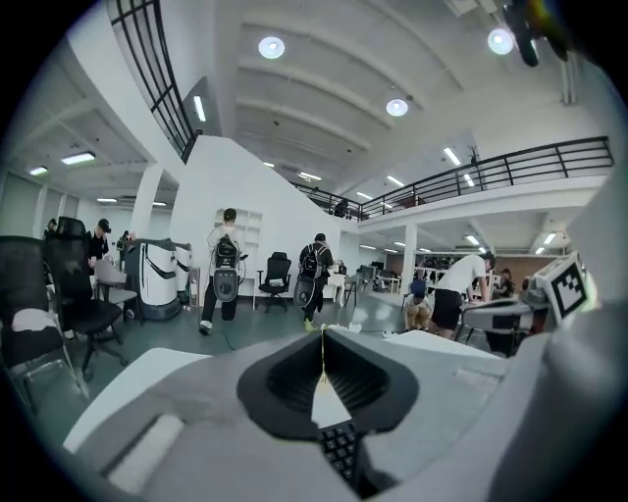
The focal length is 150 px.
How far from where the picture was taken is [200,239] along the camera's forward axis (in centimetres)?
234.6

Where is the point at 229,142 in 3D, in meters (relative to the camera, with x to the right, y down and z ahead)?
(-1.919, -2.418, 2.470)

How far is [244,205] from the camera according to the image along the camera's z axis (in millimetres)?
2699

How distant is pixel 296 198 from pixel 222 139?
7.108 feet

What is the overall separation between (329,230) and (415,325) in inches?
107.96

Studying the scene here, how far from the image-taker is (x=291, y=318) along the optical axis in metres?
2.38

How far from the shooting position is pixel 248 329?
1757 millimetres

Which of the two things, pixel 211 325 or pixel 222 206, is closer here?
pixel 211 325

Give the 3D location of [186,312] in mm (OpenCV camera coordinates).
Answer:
(-1984, 884, 1725)

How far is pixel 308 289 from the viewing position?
214.4 centimetres

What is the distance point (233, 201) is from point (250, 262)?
1261 mm

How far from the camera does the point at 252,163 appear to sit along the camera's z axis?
8.943 ft

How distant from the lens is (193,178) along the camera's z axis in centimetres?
223.0

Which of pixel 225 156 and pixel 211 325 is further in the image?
pixel 225 156

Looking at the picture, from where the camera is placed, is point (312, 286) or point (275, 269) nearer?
point (312, 286)

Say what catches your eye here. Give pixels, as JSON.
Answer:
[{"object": "keyboard", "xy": [340, 452]}]

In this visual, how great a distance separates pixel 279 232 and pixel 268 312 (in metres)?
1.59

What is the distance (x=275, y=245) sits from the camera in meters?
2.99
